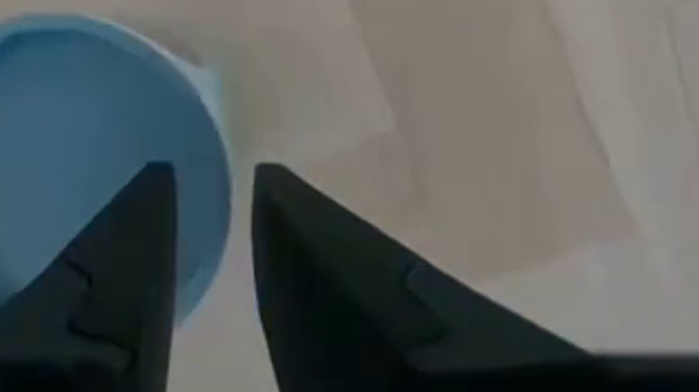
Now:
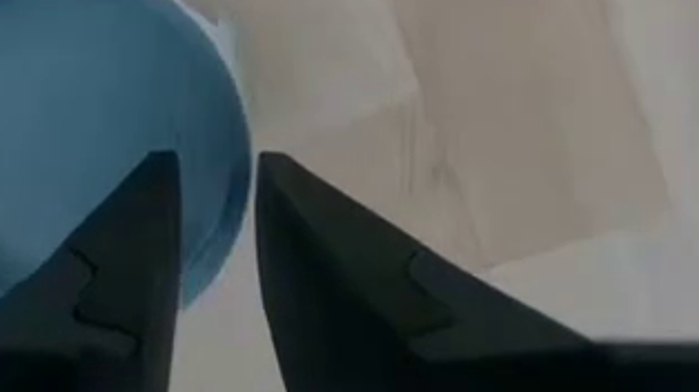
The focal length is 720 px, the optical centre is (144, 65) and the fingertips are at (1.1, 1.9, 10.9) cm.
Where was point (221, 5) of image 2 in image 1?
[205, 46]
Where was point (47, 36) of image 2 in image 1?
[51, 86]
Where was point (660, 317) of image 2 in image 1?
[630, 330]
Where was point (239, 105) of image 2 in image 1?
[221, 143]
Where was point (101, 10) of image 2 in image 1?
[96, 63]
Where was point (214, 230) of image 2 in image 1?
[206, 251]
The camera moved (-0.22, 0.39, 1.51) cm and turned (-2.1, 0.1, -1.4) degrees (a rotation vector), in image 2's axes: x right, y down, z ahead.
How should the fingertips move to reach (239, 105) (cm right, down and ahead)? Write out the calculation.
Match in image 1: (221, 143)
Lens distortion: small
Corrected for the turn = (221, 143) rotated by (2.1, -0.1, 1.4) degrees = (218, 118)
Shift in x = 218 − 239 = -21 px
Pixels from centre = 218 − 144 = 74 px
Depth = (focal length × move right − pixels from centre × move ahead) / shift = (720 × (-0.22) − 74 × 1.51) / (-21) = (-158.4 − 111.74) / (-21) = -270.14 / (-21) = 12.9 cm
Right of the camera = (x − centre x) × depth / focal length = (239 − 144) × 12.9 / 720 = 1.7 cm
Down from the camera = (y − centre y) × depth / focal length = (105 − 65) × 12.9 / 720 = 0.7 cm
From the fingertips = (right, down, depth) − fingertips = (1.7, 0.7, 12.9) − (1.1, 1.9, 10.9) = (0.6, -1.2, 2.0) cm
Between the fingers? no
